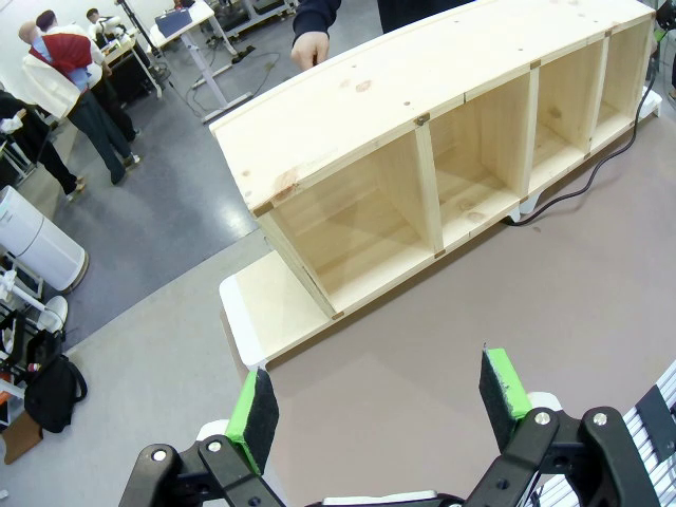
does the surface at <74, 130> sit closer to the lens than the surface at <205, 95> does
no

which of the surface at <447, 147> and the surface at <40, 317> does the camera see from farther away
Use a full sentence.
Between the surface at <447, 147> and the surface at <40, 317>, the more distant from the lens is the surface at <40, 317>.

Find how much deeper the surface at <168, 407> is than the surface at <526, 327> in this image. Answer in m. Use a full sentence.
The surface at <168, 407> is farther from the camera than the surface at <526, 327> by 0.95 meters.

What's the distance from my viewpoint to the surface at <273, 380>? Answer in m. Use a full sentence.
Along the camera's viewing axis, the surface at <273, 380> is 0.64 meters out.

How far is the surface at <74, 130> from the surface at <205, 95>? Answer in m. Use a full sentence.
The segment joining the surface at <74, 130> and the surface at <205, 95> has a length of 2.36 meters.

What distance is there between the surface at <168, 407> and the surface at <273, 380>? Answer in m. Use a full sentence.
Measured point to point, the surface at <168, 407> and the surface at <273, 380> are 1.18 meters apart.

